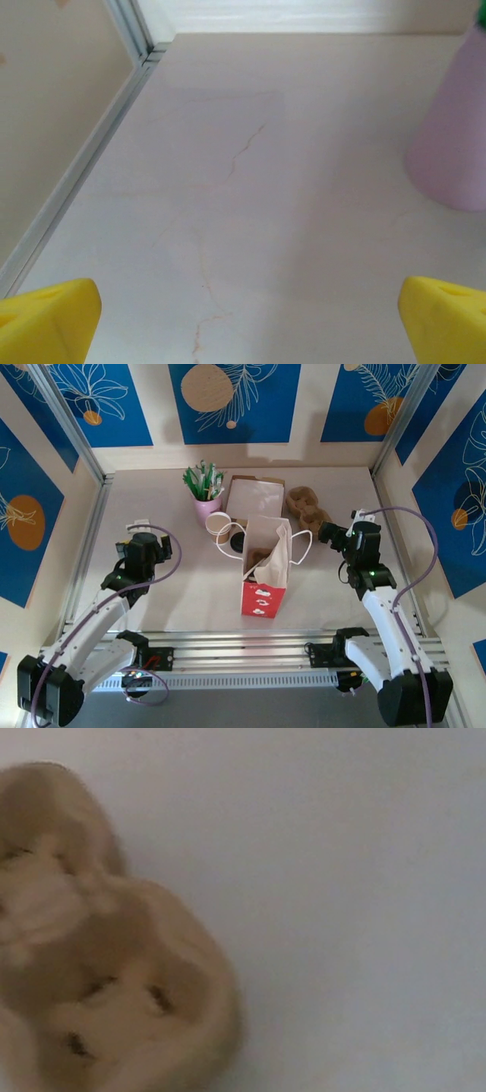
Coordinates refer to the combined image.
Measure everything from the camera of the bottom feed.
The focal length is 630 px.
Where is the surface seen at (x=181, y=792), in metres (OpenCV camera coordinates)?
(-0.043, -0.081, 0.436)

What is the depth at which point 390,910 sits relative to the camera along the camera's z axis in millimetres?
362

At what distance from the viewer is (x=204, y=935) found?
0.895 ft

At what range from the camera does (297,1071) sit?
12.25 inches

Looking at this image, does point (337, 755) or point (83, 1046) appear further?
point (337, 755)

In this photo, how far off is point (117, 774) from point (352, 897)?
198 mm

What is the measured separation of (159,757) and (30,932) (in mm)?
220

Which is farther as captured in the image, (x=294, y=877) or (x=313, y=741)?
(x=313, y=741)

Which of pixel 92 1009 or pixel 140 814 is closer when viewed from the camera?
pixel 92 1009

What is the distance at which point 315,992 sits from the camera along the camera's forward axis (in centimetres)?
33.6

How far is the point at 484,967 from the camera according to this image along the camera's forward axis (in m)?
0.337

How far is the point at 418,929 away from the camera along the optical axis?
35.4cm

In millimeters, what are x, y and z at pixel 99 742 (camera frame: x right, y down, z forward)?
(-112, -130, 480)

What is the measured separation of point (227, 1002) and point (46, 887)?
109mm

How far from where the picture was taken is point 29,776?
1.123ft

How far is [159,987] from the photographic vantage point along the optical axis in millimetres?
298

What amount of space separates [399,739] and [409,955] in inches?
6.69
